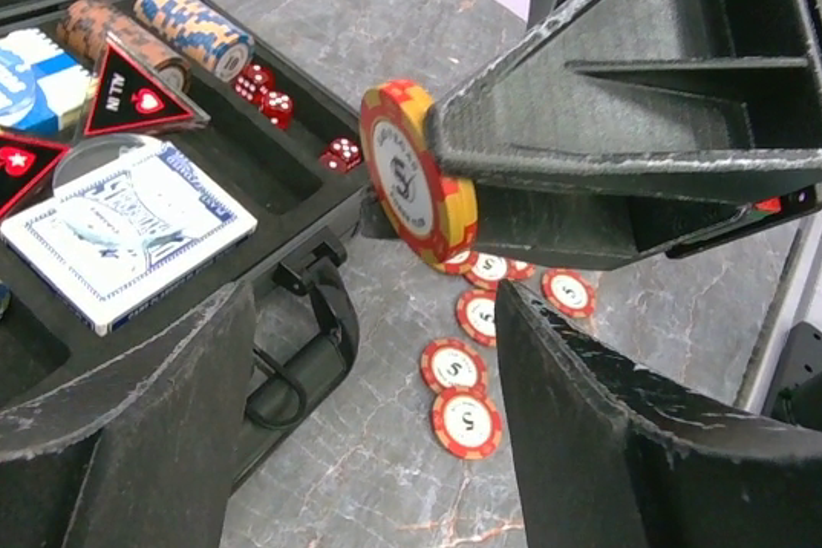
The estimated width of the blue-backed card deck at (141, 221) is 0.086 m.
The z-distance from the camera to the black triangular button at (2, 164) is 0.288 m.
Seen from the camera, the blue-backed card deck at (141, 221) lies at a depth of 0.294 m.
Measured in 3D, the distance from the black triangular button at (2, 164) to the blue-backed card deck at (141, 221) is 0.065 m.
